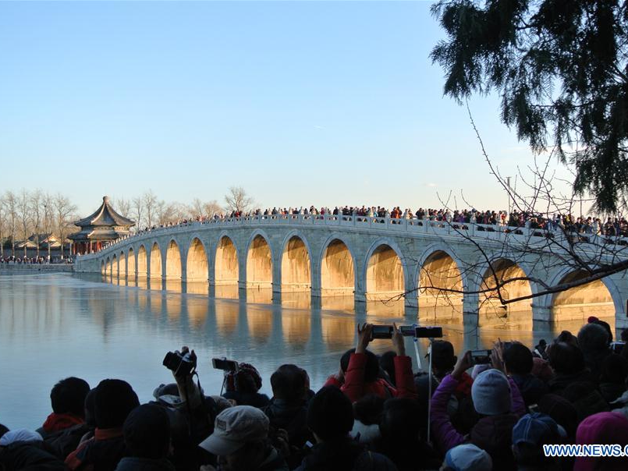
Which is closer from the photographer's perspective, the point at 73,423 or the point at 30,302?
the point at 73,423

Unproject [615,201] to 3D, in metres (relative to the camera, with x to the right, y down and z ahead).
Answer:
(2.69, -0.30, 5.90)

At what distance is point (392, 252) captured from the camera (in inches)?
1149

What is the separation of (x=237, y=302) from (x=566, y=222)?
25581 millimetres

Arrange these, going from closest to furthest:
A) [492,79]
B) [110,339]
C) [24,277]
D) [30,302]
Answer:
1. [492,79]
2. [110,339]
3. [30,302]
4. [24,277]

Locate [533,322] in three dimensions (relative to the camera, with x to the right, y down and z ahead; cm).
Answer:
(690, 273, 2078)

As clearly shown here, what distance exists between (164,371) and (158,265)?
4228 centimetres

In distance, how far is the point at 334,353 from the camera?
16905 mm

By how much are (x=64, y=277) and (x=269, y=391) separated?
170ft

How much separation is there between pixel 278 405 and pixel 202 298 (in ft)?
101

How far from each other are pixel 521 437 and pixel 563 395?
138cm

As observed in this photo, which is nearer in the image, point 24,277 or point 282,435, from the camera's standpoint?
point 282,435

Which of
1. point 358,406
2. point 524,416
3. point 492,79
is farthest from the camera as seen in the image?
point 492,79

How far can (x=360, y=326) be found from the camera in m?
4.70

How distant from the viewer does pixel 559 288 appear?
5317 millimetres

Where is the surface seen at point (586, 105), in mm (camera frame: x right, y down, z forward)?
(2476, -1181, 6023)

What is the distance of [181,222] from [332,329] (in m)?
32.0

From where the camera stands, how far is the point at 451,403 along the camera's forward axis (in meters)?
4.41

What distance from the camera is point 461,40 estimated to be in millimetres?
6435

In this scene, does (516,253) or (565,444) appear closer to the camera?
(565,444)

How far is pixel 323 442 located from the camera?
10.4ft

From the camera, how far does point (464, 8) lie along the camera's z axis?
20.3ft

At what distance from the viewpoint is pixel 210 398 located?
14.0 feet
